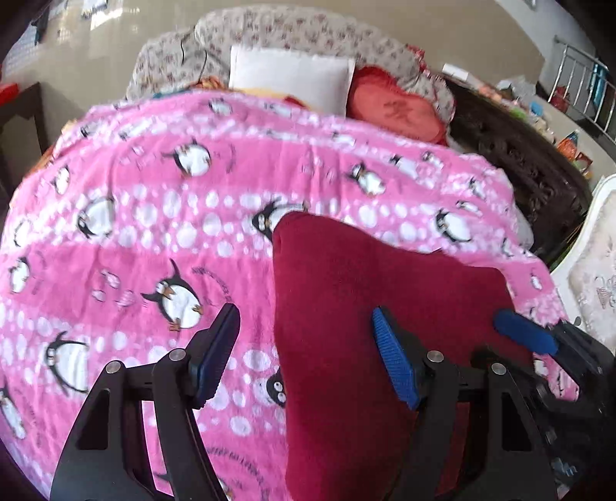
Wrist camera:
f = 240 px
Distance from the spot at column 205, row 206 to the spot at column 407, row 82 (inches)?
I'd say 38.5 inches.

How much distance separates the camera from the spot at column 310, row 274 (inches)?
4.7 inches, roughly.

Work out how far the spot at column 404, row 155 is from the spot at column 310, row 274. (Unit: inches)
About 12.6 inches.

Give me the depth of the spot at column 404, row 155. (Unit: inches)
That's 13.4 inches.

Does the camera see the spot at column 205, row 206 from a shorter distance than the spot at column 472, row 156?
yes

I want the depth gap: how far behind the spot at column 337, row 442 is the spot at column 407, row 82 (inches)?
The spot at column 407, row 82 is farther by 25.2 inches.

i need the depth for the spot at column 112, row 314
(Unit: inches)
About 5.4 inches from the camera.

